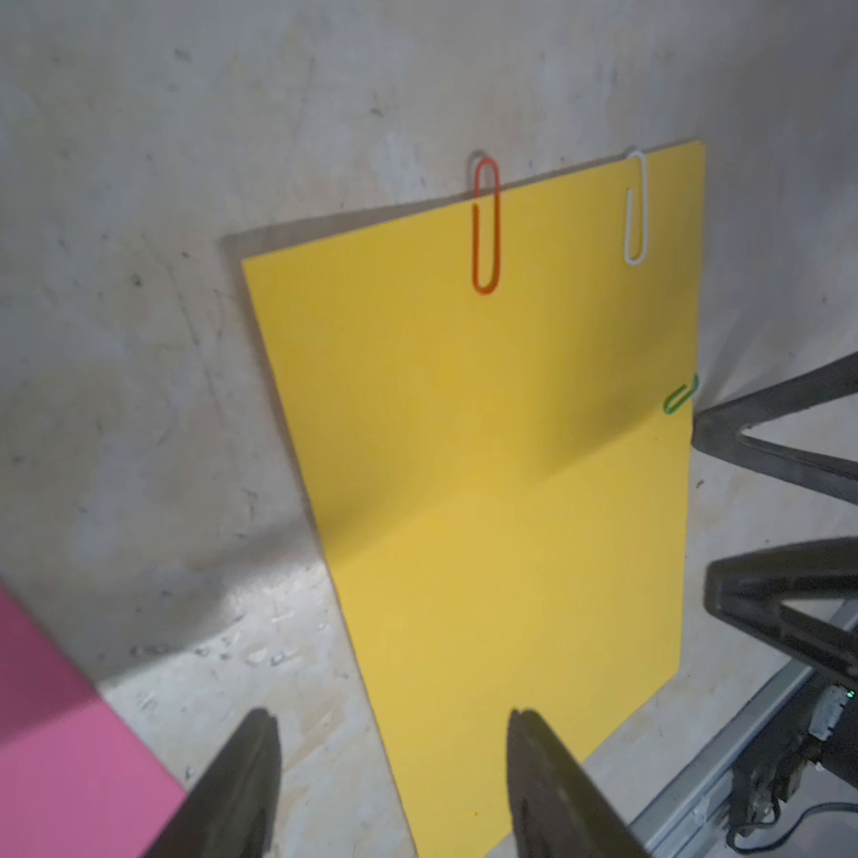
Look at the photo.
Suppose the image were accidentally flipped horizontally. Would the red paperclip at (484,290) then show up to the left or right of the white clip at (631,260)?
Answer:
right
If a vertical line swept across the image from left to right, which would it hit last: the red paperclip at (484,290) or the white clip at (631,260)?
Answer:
the white clip
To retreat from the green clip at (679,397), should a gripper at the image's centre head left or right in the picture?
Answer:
left
